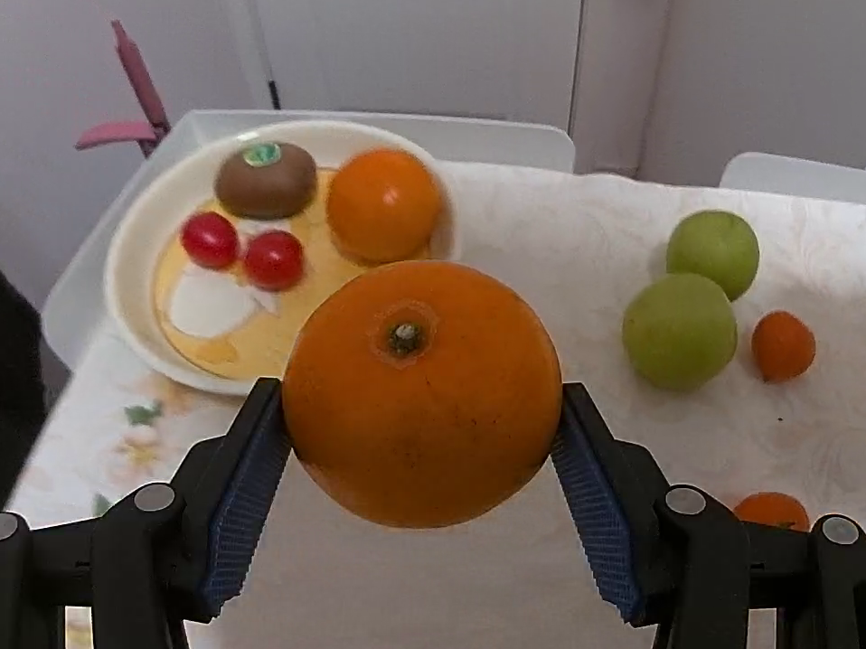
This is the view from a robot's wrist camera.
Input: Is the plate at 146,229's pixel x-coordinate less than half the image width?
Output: yes
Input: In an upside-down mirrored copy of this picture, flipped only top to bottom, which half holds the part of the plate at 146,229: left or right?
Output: left
